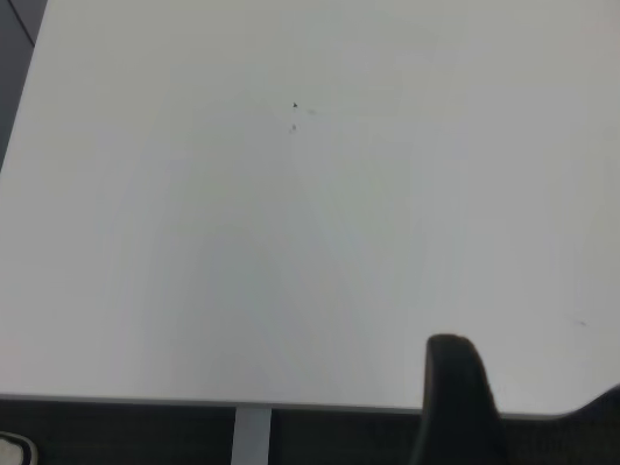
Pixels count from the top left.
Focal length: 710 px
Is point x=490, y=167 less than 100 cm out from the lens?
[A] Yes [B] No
[A] Yes

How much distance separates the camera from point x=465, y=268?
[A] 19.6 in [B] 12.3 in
[A] 19.6 in

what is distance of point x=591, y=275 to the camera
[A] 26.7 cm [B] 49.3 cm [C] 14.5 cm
[B] 49.3 cm

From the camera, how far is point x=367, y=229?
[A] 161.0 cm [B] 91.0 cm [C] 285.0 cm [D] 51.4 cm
[D] 51.4 cm

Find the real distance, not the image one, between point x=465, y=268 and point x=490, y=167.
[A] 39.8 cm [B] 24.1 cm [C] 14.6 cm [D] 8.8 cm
[D] 8.8 cm

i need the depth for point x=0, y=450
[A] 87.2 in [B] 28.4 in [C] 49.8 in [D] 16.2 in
[C] 49.8 in

